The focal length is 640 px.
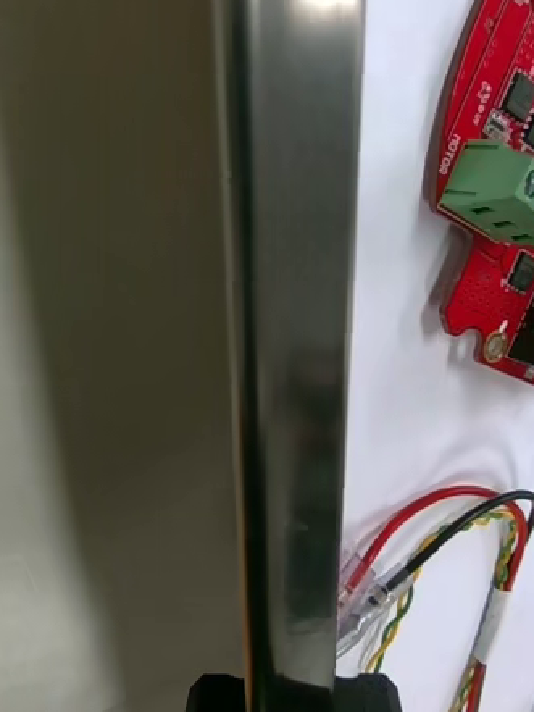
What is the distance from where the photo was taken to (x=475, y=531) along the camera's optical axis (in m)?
0.176

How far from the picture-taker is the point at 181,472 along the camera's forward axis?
10.8 centimetres

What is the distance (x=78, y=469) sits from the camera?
98mm

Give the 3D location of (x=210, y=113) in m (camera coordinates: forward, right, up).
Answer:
(0.090, -0.008, 0.033)

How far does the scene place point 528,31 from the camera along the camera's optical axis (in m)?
0.120

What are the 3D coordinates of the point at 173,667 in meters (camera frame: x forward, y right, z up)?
(0.124, -0.019, -0.062)

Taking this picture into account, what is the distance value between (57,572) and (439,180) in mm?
97

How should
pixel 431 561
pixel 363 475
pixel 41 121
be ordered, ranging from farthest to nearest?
pixel 431 561 > pixel 363 475 > pixel 41 121

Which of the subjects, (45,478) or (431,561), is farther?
(431,561)

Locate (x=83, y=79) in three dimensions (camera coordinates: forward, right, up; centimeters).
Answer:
(8.0, -2.2, 3.4)

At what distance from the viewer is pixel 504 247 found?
0.134 m

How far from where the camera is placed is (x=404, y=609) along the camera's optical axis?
166 millimetres

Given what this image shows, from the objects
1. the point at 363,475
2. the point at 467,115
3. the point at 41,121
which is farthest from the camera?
the point at 363,475

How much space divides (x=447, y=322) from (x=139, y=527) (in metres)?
0.074

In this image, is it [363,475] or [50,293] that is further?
[363,475]

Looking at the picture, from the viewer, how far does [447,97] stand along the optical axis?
11.9 cm

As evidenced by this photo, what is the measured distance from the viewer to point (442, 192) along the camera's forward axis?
0.122m

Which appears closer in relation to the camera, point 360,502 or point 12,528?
point 12,528

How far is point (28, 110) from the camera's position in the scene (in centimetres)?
7.8

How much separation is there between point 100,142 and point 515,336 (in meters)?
0.103

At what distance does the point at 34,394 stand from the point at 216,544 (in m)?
0.048

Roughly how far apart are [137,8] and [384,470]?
103 millimetres

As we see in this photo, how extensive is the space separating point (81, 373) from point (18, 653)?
0.049 m
